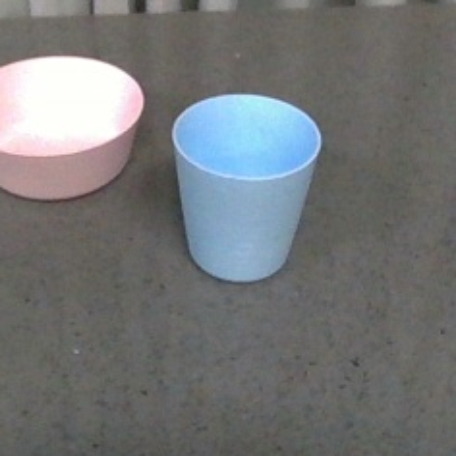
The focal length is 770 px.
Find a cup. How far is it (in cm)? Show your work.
Location: (248, 147)
Opposite edges: (247, 95), (247, 281)
Apparent span = 281 - 95 = 186 px
Real span ~ 10.4 cm
Depth = focal length * real span / apparent span = 770 * 10.4 / 186 = 43.1 cm
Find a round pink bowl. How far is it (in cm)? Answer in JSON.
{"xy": [51, 122], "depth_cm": 56.0}
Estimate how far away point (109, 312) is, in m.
0.41
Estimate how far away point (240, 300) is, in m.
0.42
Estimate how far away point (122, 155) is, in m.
0.50
